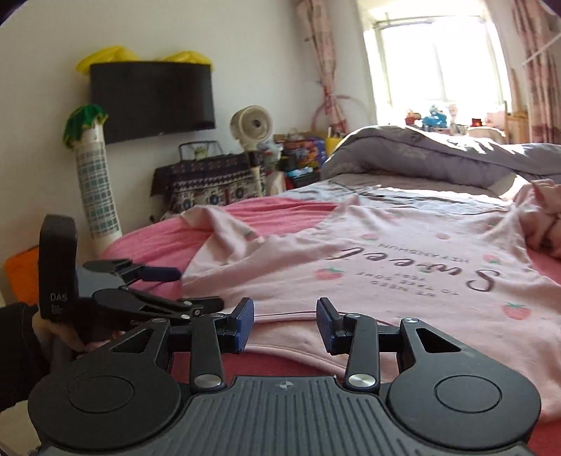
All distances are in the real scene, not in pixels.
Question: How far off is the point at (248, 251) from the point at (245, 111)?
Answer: 139.3 cm.

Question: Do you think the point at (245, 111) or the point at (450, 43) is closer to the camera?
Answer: The point at (245, 111).

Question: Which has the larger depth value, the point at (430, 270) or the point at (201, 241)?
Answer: The point at (201, 241).

